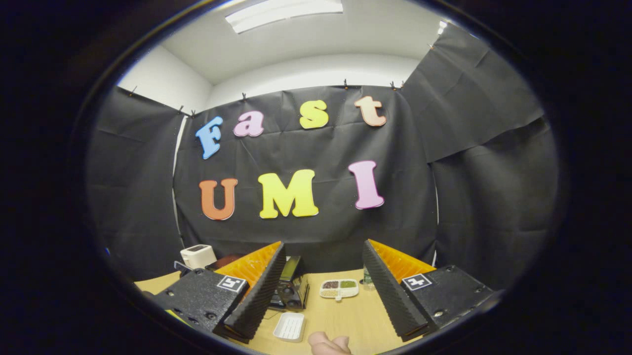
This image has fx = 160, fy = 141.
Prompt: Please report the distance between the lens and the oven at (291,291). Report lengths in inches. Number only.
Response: 15.5

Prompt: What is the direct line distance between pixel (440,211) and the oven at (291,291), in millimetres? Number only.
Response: 986

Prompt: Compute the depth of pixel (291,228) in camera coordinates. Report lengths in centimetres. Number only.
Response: 88.1

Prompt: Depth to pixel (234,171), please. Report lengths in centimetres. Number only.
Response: 96.1

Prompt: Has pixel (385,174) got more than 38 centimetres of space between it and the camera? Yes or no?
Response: yes

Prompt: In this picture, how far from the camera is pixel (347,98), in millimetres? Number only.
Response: 1035

